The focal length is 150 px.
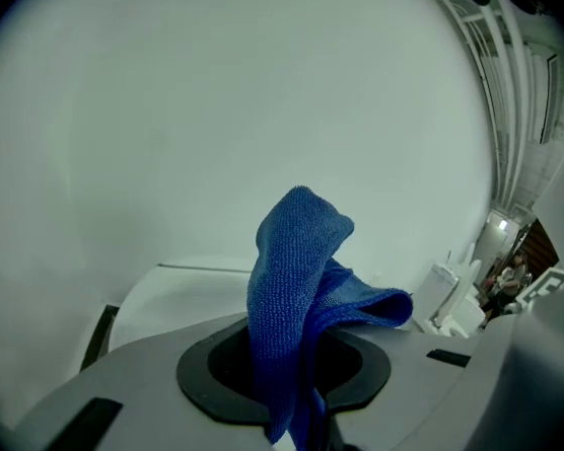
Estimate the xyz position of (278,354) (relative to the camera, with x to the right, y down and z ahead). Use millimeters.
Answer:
(-1, 67, 65)

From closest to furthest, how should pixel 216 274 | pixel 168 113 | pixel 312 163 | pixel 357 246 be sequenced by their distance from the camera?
1. pixel 216 274
2. pixel 168 113
3. pixel 312 163
4. pixel 357 246

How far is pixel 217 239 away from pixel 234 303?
0.321 meters

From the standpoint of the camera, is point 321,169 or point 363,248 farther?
point 363,248

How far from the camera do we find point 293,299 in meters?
0.070

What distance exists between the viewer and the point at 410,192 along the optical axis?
2.251ft

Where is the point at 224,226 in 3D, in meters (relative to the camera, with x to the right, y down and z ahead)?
(-0.182, 0.002, 0.471)

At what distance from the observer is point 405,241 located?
0.866 meters

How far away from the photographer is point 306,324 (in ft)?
0.241

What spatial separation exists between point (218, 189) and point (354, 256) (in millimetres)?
698

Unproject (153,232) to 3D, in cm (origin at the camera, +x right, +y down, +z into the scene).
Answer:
(-40.6, 1.7, 40.0)

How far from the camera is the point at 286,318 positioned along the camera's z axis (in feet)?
0.220

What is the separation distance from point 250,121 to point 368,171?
46.8 centimetres

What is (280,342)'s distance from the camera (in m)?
0.065

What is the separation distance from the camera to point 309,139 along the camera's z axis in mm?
439

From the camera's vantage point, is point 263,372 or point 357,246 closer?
point 263,372

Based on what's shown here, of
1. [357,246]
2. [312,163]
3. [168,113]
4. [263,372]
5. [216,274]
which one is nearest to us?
[263,372]

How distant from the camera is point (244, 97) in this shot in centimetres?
33.9

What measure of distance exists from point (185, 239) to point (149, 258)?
6.45 inches

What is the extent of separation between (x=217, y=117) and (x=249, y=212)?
11.30 inches

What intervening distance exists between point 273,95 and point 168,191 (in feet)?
1.292

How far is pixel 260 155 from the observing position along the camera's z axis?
0.418m

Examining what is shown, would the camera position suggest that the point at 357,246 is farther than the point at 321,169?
Yes
